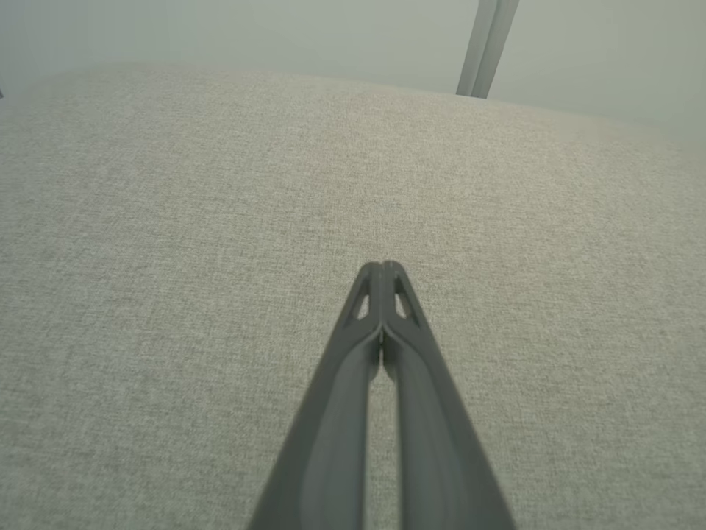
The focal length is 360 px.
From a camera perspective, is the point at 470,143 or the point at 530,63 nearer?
the point at 470,143

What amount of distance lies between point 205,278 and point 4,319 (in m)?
0.084

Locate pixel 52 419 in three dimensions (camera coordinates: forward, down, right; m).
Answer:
(0.134, 0.057, -0.111)

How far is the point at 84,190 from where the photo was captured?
0.697 ft

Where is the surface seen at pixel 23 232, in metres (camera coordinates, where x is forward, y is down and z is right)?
(0.188, -0.017, -0.171)

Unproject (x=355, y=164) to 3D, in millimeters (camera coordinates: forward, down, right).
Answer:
(251, -69, 2)

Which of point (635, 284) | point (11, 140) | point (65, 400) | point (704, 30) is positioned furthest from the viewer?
point (704, 30)

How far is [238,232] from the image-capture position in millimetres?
197

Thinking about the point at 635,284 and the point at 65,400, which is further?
the point at 635,284

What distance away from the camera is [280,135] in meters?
0.271

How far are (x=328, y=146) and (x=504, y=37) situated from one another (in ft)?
1.785

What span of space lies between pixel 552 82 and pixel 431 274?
691 millimetres

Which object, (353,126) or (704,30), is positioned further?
(704,30)

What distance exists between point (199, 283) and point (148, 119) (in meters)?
0.177

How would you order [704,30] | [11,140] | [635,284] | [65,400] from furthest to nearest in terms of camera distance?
1. [704,30]
2. [11,140]
3. [635,284]
4. [65,400]

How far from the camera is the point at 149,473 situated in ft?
0.422

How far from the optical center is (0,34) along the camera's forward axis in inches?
25.14

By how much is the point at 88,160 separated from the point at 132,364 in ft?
0.519

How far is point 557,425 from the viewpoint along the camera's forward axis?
14.5 centimetres

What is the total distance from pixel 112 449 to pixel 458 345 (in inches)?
5.56

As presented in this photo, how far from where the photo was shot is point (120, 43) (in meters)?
0.651

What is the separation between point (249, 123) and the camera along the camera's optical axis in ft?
0.925

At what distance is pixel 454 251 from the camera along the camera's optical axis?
20.1 cm
